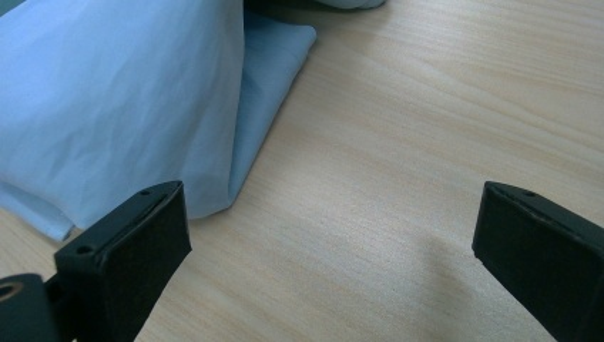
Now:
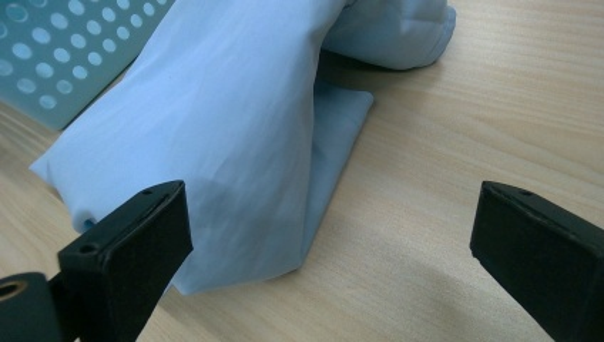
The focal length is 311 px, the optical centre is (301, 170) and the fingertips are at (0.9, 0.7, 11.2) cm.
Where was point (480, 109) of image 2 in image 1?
[427, 51]
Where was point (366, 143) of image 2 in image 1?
[307, 82]
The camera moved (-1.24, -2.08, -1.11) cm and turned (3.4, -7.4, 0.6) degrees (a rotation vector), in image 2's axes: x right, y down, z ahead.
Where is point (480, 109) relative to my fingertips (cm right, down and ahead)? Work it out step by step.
Same point in image 1: (427, 51)
Lens distortion: small
Without the rotation = (427, 51) rotated by (-3.4, 7.4, -0.6) degrees = (472, 63)
Disparity in y = 63 - 109 = -46 px
Pixels from centre = 63 - 170 = -107 px
Depth = (focal length * move down - pixels from centre * move ahead) / disparity = (311 * (-2.08) - (-107) * (-1.11)) / (-46) = (-646.88 - 118.77) / (-46) = -765.65 / (-46) = 16.6 cm
Right of the camera ~ 9.6 cm
Down from the camera ~ -3.4 cm
From the fingertips = (right, down, depth) - fingertips = (9.6, -3.4, 16.6) - (0.9, 0.7, 11.2) = (8.7, -4.1, 5.4) cm
Would the fingertips close on that exact spot? no
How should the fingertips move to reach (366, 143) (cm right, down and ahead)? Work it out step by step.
Same point in image 1: (307, 82)
Lens distortion: small
Without the rotation = (307, 82) rotated by (-3.4, 7.4, -0.6) degrees = (346, 101)
Disparity in y = 101 - 143 = -42 px
Pixels from centre = 101 - 170 = -69 px
Depth = (focal length * move down - pixels from centre * move ahead) / disparity = (311 * (-2.08) - (-69) * (-1.11)) / (-42) = (-646.88 - 76.59) / (-42) = -723.47 / (-42) = 17.2 cm
Right of the camera = (x - centre x) * depth / focal length = (366 - 301) * 17.2 / 311 = 3.6 cm
Down from the camera = (y - centre y) * depth / focal length = (143 - 170) * 17.2 / 311 = -1.5 cm
From the fingertips = (right, down, depth) - fingertips = (3.6, -1.5, 17.2) - (0.9, 0.7, 11.2) = (2.7, -2.2, 6.0) cm
Would the fingertips close on that exact spot? no
